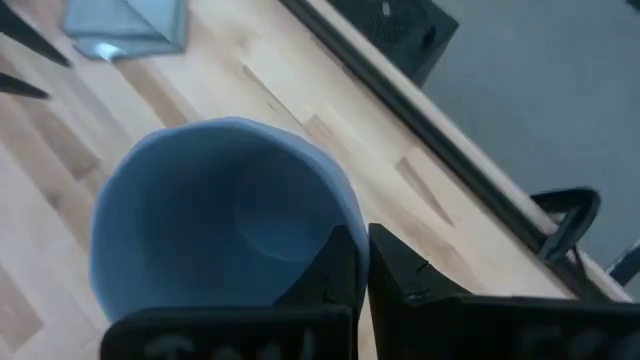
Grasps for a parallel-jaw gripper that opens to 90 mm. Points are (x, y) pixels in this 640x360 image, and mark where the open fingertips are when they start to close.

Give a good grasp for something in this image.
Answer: [[547, 205], [592, 237]]

